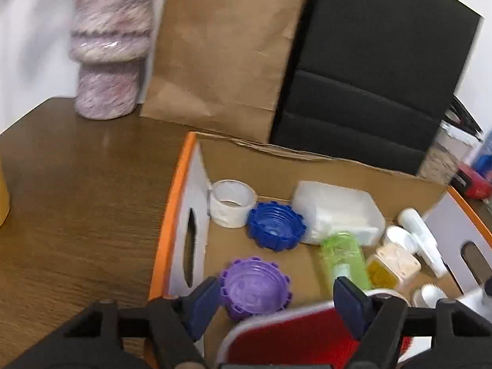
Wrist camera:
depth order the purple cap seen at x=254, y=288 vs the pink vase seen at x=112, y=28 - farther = the pink vase
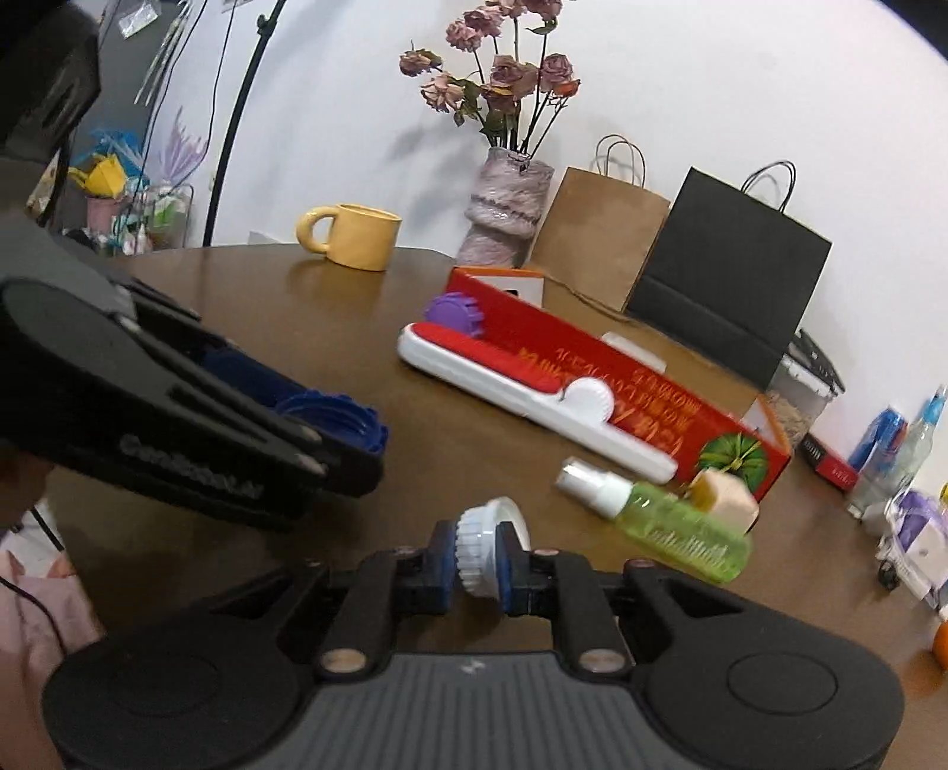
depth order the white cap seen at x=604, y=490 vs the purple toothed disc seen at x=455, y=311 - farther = the purple toothed disc
